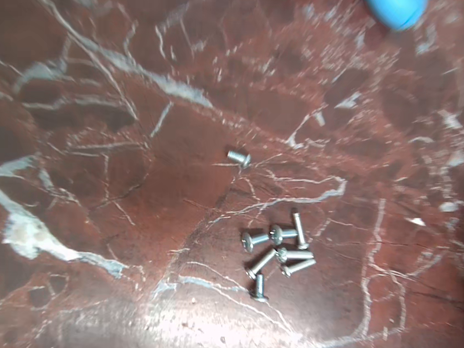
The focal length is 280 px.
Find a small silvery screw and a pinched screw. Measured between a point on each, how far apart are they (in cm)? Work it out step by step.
Small silvery screw: pixel (252, 271), depth ≈ 17.2 cm
Pinched screw: pixel (285, 253), depth ≈ 17.4 cm
Difference across the image ≈ 2.3 cm
Depth difference = 17.4 − 17.2 = 0.2 cm
Distance = √(difference across the image² + depth difference²) = √(2.3² + 0.2²) = 2.3 cm
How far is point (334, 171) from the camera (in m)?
0.180
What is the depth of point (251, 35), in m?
0.159
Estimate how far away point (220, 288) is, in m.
0.176
